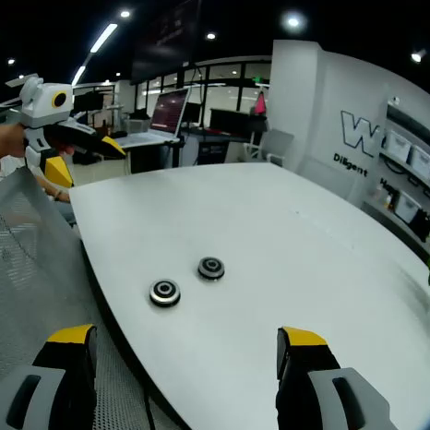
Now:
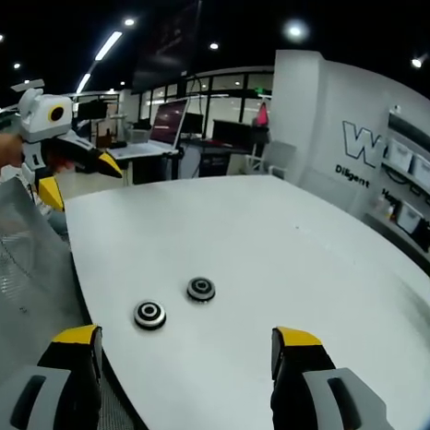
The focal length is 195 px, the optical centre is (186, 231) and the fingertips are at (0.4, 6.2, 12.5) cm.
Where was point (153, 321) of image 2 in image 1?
[168, 299]
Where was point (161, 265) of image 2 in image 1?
[170, 246]
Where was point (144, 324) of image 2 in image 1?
[160, 302]
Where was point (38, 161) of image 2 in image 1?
[43, 144]
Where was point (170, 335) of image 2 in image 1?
[184, 313]
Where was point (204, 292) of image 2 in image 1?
[214, 270]
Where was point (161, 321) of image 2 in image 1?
[175, 298]
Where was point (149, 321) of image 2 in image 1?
[164, 299]
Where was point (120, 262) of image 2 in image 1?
[130, 245]
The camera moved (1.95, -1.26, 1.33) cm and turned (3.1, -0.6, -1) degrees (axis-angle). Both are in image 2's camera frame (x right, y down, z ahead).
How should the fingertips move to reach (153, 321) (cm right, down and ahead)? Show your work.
In image 1: (168, 299)
Lens distortion: too large to triangulate
Depth by eye ≈ 22.5 cm
Right of the camera ≈ -4.2 cm
Down from the camera ≈ 11.3 cm
From the fingertips = (right, down, depth) - fingertips = (-4.2, 11.3, 22.5) - (0.4, 6.2, 12.5) = (-4.6, 5.1, 10.0) cm
Between the fingers? no
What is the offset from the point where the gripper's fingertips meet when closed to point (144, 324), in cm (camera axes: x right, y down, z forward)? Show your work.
In image 1: (160, 302)
Lens distortion: too large to triangulate
Depth by eye ≈ 22.2 cm
Right of the camera ≈ -5.4 cm
Down from the camera ≈ 11.6 cm
From the fingertips = (right, down, depth) - fingertips = (-5.4, 11.6, 22.2) - (0.4, 6.2, 12.5) = (-5.8, 5.4, 9.7) cm
Between the fingers? no
